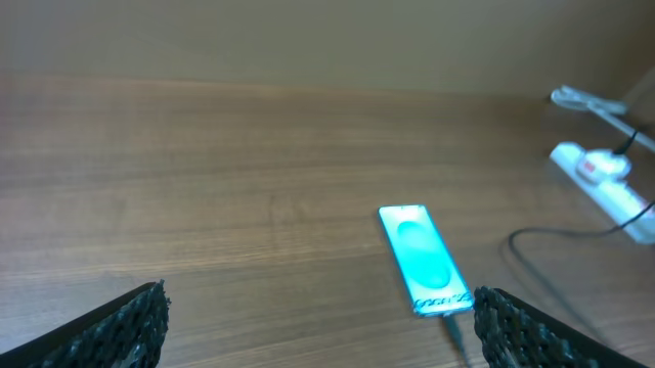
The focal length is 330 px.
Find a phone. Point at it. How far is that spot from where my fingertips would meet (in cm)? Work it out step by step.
Where the fingertips would meet: pixel (324, 302), depth ~ 9.5 cm
Phone: pixel (437, 287), depth ~ 36.2 cm
Forward = object depth - fingertip depth = 36.2 - 9.5 = 26.7 cm
Right of the fingertips ~ 12.1 cm
Down from the fingertips ~ 7.8 cm
Distance = sqrt(forward**2 + right**2 + down**2) = sqrt(26.7**2 + 12.1**2 + 7.8**2) = 30.3 cm
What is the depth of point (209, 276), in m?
0.33
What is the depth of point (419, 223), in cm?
42.4
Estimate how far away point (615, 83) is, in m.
0.85
